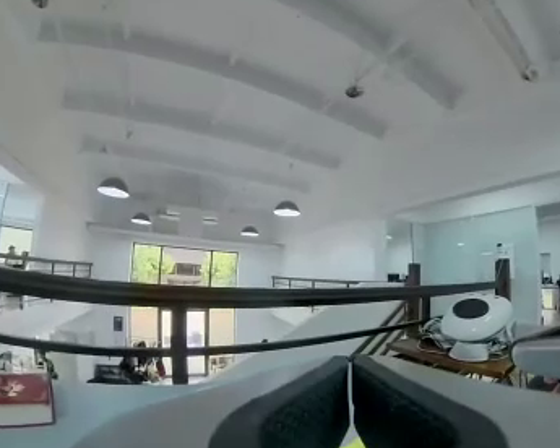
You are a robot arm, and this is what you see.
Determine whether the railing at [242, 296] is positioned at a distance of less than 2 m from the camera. Yes
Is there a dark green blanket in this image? No
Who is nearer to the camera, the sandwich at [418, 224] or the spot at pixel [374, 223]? Not in the image
